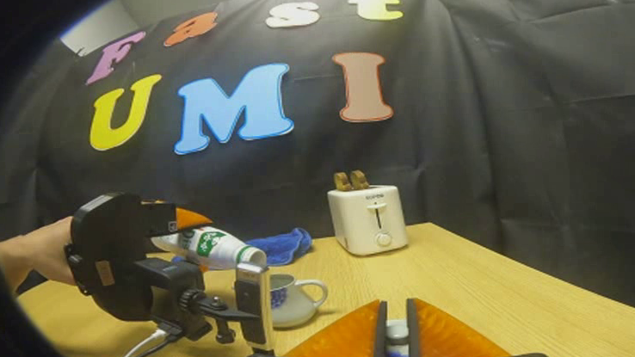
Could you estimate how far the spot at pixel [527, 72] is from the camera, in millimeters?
Close to 492 millimeters.
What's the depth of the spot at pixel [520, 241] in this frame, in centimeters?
Looks like 54.3 centimeters.
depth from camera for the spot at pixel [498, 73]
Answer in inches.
That's 23.2 inches.
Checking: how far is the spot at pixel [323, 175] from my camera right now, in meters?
The spot at pixel [323, 175] sits about 0.788 meters away.
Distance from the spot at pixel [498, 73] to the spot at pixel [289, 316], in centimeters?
About 79.9 centimeters.
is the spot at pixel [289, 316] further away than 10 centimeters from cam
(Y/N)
Y
